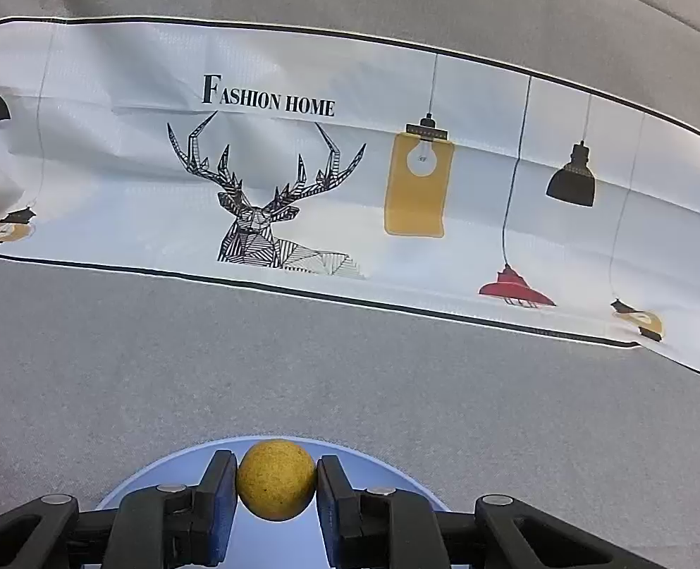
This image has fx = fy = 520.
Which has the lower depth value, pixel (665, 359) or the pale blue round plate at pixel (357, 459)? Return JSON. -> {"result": "pale blue round plate at pixel (357, 459)"}
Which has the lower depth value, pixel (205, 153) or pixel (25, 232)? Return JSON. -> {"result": "pixel (25, 232)"}
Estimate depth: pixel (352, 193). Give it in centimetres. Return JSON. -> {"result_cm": 52}
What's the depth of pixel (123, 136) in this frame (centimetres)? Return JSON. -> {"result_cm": 46}
